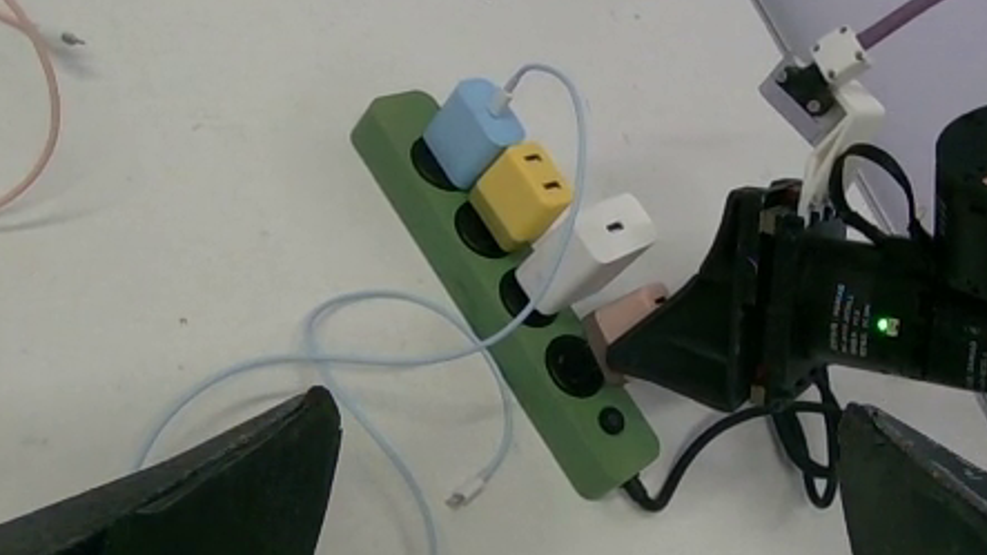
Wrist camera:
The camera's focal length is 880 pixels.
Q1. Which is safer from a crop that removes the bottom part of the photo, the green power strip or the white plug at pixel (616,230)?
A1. the white plug

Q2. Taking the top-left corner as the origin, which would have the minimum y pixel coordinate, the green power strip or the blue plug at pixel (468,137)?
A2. the blue plug

